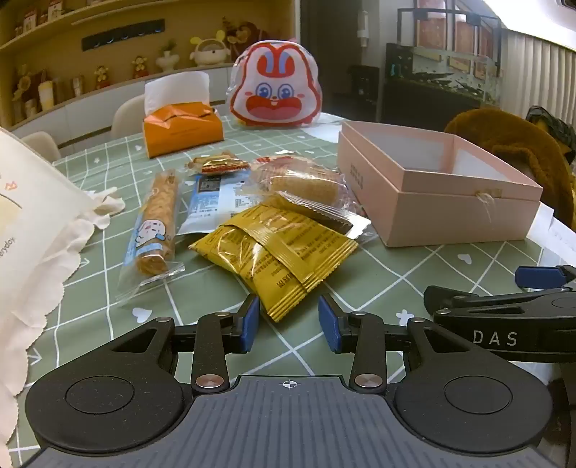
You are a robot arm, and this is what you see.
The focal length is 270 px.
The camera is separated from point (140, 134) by 20.2 inches.
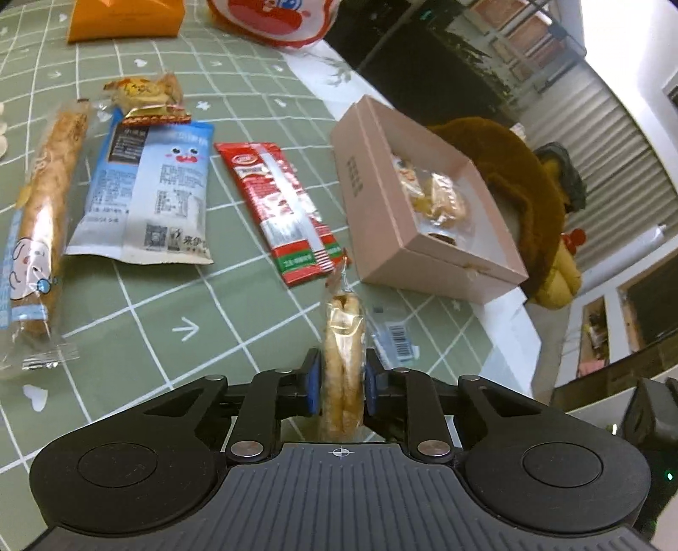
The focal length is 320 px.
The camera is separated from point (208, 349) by 6.5 inches.
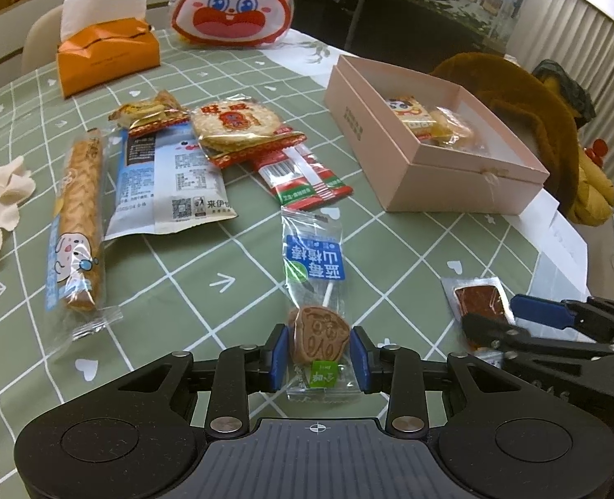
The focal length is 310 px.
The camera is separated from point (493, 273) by 9.2 inches.
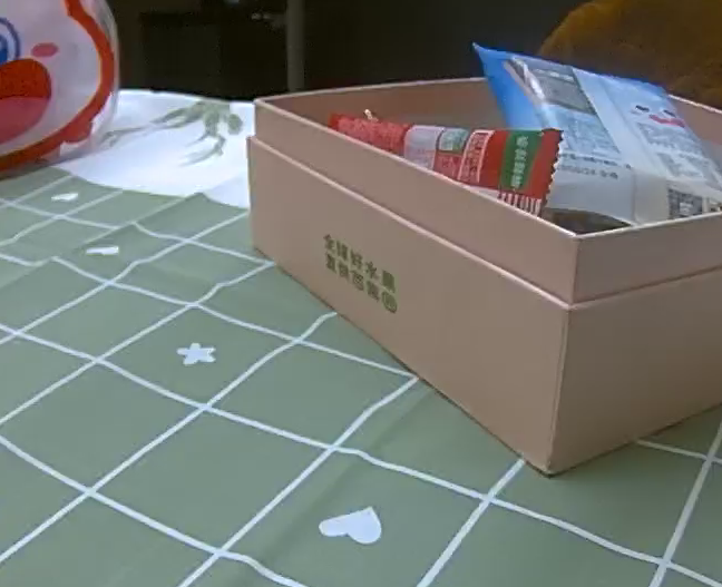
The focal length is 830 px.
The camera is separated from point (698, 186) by 10.7 inches.
